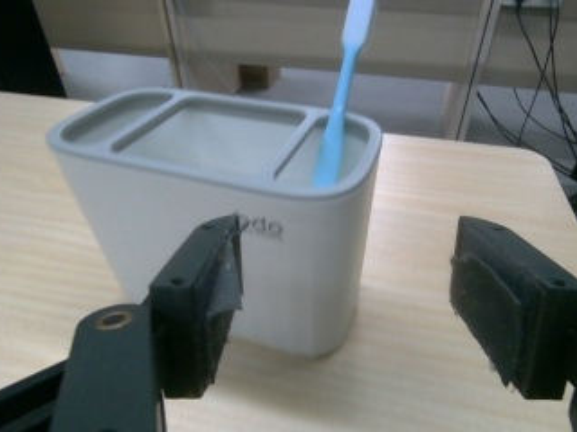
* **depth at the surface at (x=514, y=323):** 72 mm
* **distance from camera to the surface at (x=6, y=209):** 334 mm
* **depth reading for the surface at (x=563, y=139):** 1642 mm
